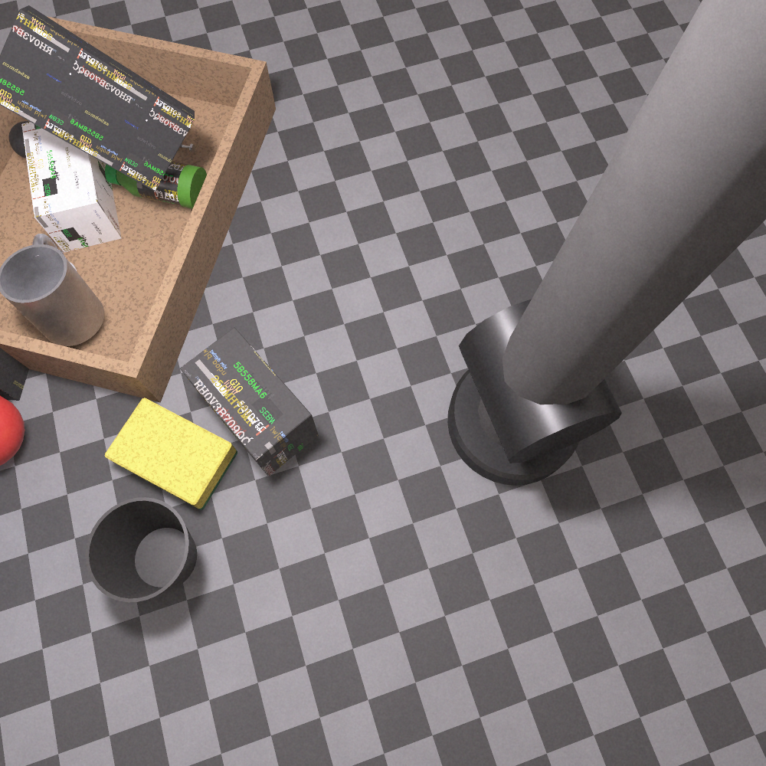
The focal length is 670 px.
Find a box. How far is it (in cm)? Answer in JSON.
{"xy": [251, 401], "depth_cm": 63.5}
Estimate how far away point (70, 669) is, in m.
0.624
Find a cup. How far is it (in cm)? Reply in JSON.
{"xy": [139, 550], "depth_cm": 65.6}
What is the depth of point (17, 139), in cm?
77.7
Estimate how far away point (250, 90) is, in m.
0.759
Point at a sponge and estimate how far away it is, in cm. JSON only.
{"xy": [172, 453], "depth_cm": 66.0}
